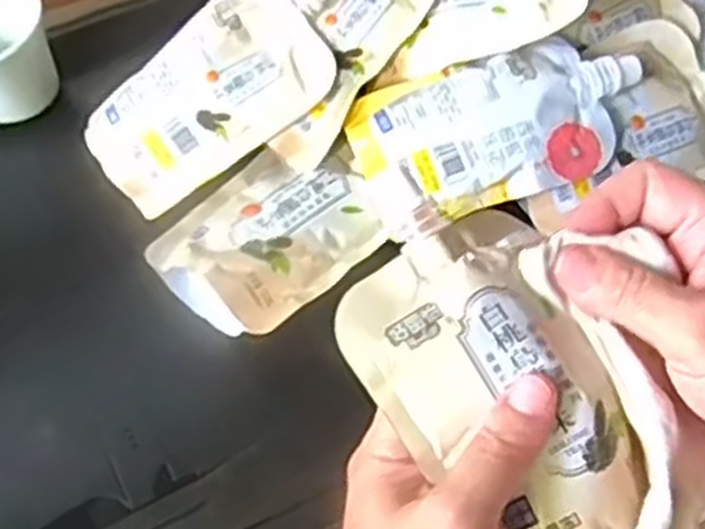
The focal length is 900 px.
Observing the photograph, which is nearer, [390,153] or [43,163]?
[390,153]

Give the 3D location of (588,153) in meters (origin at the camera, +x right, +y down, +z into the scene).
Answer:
(0.120, -0.056, 0.450)

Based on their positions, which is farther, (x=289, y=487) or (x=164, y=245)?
(x=164, y=245)

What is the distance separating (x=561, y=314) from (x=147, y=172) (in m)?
0.25

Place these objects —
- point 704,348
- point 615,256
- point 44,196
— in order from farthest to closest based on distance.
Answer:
point 44,196
point 615,256
point 704,348

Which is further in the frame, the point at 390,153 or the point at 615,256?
the point at 390,153

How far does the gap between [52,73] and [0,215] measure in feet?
0.30

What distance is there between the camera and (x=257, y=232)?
44.6 centimetres

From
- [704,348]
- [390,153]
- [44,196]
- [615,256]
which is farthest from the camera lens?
[44,196]

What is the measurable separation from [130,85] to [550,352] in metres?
0.29

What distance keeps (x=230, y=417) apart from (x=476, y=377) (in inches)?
6.27

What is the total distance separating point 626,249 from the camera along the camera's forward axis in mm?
314

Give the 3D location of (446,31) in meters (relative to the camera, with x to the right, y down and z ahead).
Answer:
(0.050, -0.121, 0.479)

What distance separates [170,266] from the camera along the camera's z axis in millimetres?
441

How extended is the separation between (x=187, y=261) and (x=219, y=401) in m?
0.07

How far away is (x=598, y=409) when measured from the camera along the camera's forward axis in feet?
1.00

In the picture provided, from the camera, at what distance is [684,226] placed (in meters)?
0.31

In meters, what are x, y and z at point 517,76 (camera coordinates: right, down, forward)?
(0.084, -0.094, 0.457)

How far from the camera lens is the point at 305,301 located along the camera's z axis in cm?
43.6

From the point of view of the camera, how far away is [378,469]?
30.4 cm

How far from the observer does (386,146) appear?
447mm

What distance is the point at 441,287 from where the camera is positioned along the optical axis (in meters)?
0.30

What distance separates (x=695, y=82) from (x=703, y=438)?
0.25 m
